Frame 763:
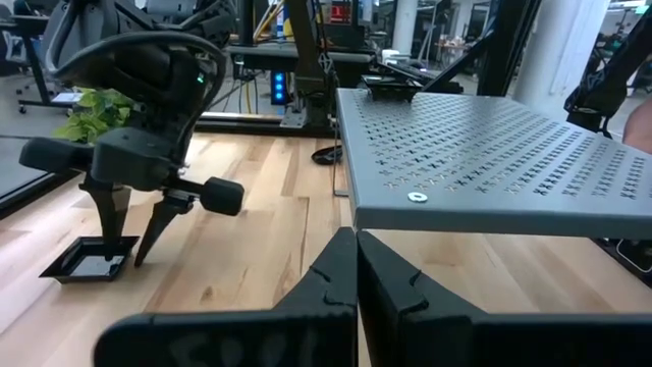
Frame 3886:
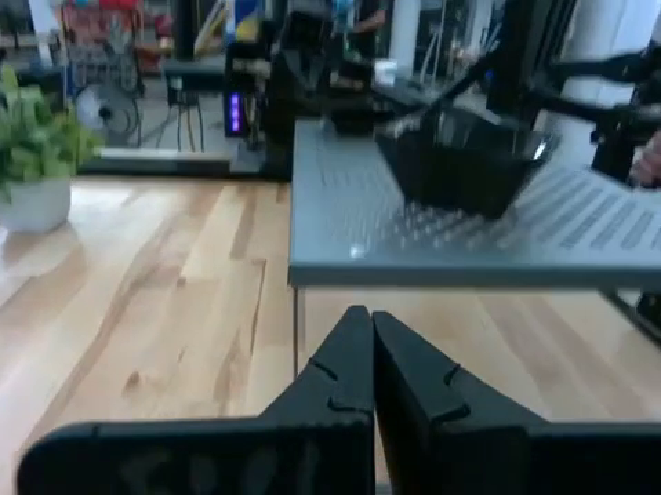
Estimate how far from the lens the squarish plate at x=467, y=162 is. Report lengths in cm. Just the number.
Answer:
23.6
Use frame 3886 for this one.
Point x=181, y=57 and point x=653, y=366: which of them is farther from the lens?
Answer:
point x=181, y=57
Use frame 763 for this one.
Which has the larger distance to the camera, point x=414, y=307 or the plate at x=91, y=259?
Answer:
plate at x=91, y=259
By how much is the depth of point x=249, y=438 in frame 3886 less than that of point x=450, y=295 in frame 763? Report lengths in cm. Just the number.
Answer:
2.9
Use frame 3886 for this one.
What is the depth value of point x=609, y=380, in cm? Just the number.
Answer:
38.1
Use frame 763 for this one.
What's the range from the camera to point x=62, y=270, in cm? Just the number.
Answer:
36.4
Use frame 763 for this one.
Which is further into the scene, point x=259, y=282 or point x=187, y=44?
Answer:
point x=259, y=282
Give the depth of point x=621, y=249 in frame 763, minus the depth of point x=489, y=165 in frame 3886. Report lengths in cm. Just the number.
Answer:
16.2
